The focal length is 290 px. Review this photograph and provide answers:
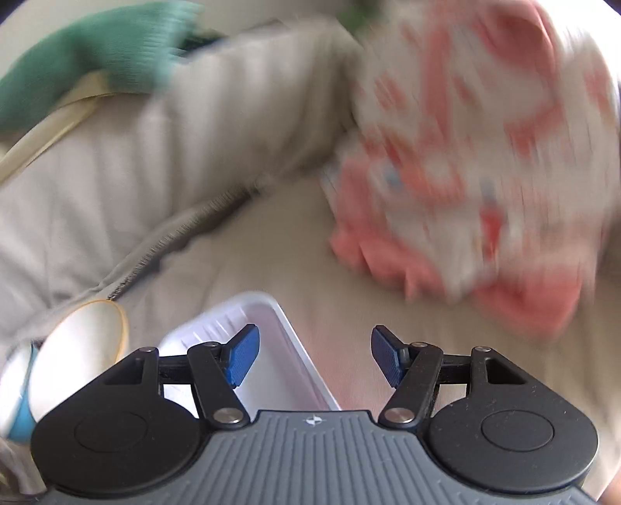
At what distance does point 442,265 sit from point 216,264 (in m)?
0.244

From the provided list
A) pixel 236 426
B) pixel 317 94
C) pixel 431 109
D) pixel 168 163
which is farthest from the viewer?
pixel 317 94

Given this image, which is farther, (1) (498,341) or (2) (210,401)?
(1) (498,341)

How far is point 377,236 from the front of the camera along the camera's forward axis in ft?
0.880

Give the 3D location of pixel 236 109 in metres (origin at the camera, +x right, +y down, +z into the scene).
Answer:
(-0.126, -0.247, 0.410)

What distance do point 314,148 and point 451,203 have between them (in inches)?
12.16

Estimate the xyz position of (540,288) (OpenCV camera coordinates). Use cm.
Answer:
(17.9, 2.0, 17.8)

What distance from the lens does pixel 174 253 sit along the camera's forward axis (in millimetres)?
360

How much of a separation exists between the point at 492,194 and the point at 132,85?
0.458 metres

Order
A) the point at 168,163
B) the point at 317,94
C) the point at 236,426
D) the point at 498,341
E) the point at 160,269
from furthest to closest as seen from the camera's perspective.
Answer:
the point at 317,94 → the point at 168,163 → the point at 160,269 → the point at 498,341 → the point at 236,426

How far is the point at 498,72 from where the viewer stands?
195 mm

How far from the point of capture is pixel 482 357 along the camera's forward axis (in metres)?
0.077

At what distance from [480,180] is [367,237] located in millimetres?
119

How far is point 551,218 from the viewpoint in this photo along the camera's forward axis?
0.178 meters

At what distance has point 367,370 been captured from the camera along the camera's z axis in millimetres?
199

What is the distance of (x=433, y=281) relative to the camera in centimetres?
22.8

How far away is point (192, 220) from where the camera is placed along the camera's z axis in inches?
15.30

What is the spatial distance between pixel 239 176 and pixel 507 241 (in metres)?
0.407

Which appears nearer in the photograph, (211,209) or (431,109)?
(431,109)

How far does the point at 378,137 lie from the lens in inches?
13.53

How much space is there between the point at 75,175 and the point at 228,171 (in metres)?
0.263

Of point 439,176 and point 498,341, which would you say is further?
point 439,176

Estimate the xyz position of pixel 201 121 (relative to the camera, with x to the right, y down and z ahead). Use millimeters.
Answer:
(-177, -221, 392)
